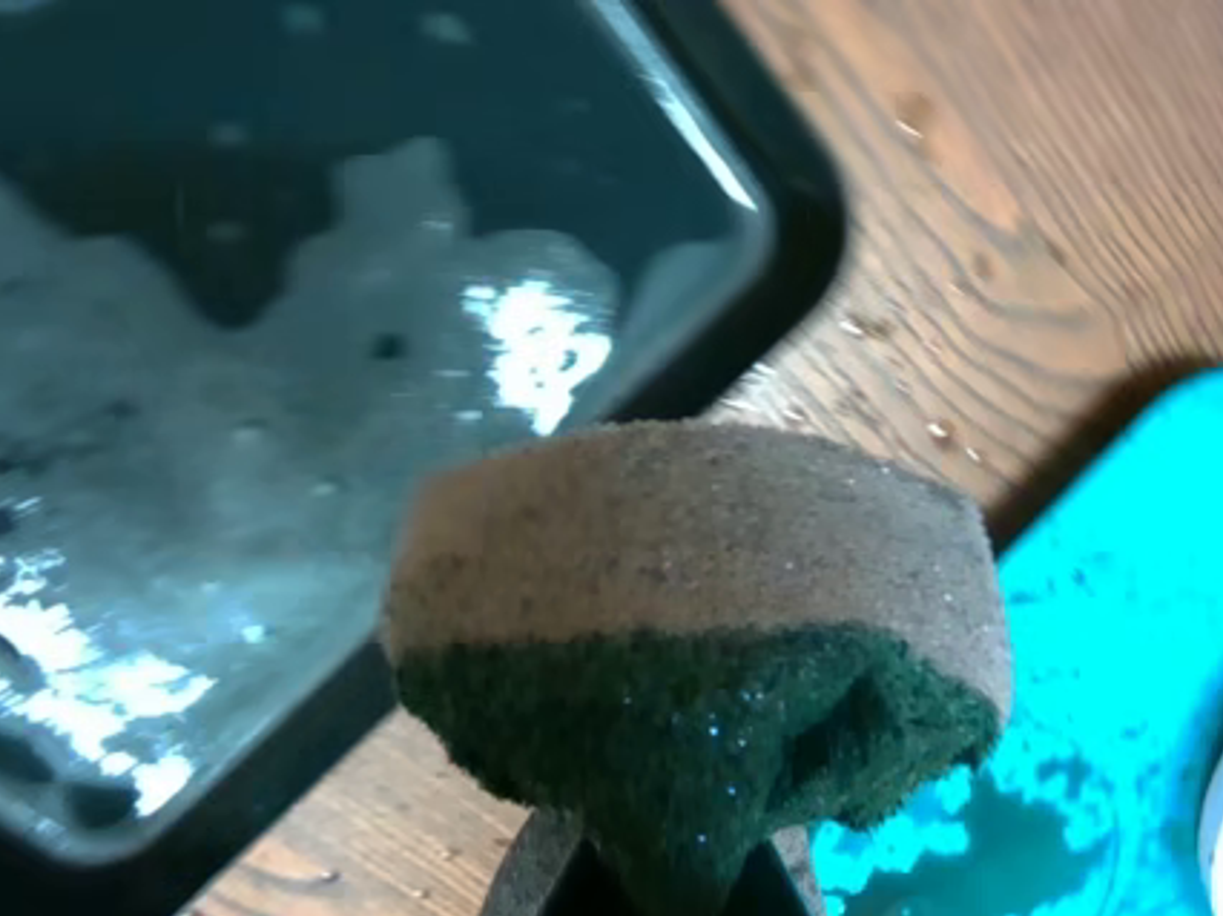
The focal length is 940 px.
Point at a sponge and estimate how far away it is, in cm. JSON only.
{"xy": [701, 647], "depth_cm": 7.5}
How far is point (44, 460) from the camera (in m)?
0.22
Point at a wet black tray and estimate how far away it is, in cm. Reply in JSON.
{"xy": [202, 259], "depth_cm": 21.4}
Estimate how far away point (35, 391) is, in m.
0.21
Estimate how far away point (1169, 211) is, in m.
0.28
